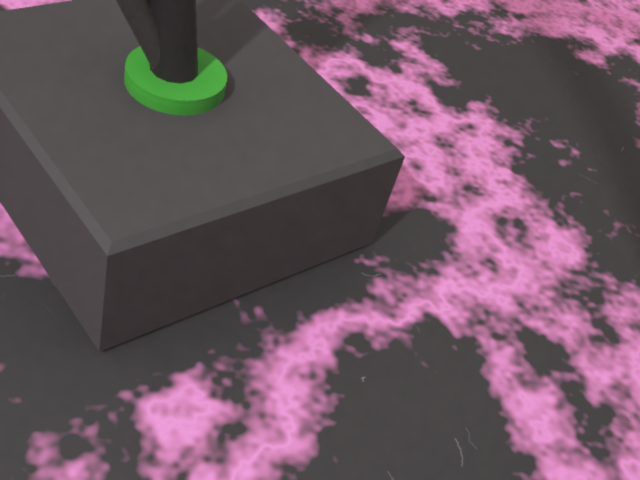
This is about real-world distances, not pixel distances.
The Euclidean distance from the point at (621, 66) to the point at (38, 77) measures twenty-eight centimetres.
The point at (346, 198) lies at roughly twenty-five centimetres from the camera.
The distance between the camera and the point at (187, 268) comes out to twenty-two centimetres.
In camera coordinates, the point at (283, 235) has a depth of twenty-four centimetres.
Between the point at (621, 66) and the point at (38, 77), the one more in the foreground is the point at (38, 77).
The point at (84, 314) has a depth from the camera of twenty-three centimetres.
